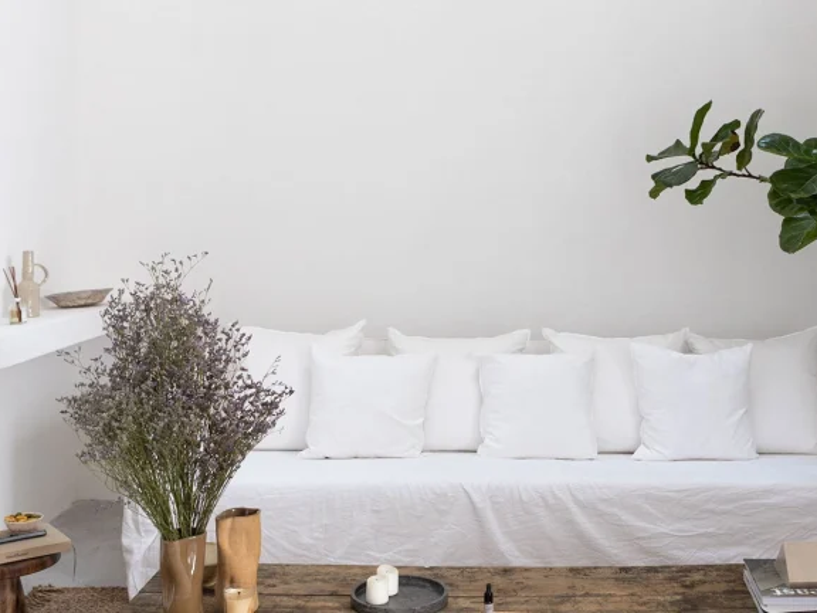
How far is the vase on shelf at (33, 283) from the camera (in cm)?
455.1
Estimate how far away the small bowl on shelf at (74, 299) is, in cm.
479.7
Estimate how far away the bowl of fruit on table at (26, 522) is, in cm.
349.0
